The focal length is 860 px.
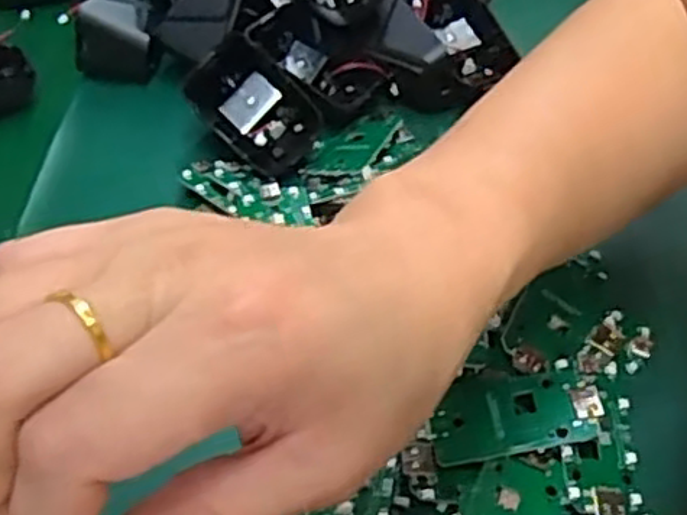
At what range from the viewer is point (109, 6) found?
1.538 feet

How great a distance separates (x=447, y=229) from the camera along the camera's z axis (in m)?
0.215

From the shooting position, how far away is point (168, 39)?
47.0 cm

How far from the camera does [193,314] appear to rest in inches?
6.15

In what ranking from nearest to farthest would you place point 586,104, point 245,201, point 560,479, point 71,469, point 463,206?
1. point 71,469
2. point 463,206
3. point 586,104
4. point 560,479
5. point 245,201

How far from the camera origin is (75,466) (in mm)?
146

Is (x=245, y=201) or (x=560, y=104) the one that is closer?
(x=560, y=104)

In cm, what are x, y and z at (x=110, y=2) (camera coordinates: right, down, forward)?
(-12.5, -13.7, 47.0)

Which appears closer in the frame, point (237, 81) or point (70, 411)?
point (70, 411)

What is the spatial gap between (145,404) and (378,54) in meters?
0.340

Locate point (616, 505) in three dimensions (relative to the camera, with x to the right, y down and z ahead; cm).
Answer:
(9.6, 8.7, 30.0)

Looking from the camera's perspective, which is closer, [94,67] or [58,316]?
[58,316]

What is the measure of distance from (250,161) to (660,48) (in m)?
0.213

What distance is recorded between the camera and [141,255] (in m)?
0.172

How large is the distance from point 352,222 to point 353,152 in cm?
21.7

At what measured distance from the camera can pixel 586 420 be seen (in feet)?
1.022

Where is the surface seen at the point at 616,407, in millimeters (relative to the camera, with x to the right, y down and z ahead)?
(104, 57, 327)

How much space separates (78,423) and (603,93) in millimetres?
193

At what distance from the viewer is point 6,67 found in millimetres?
486

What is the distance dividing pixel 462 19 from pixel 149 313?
14.75 inches

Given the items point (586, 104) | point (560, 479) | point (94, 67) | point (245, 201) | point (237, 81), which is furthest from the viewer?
point (94, 67)

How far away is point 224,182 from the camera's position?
0.414 metres

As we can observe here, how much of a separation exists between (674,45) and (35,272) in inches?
8.38
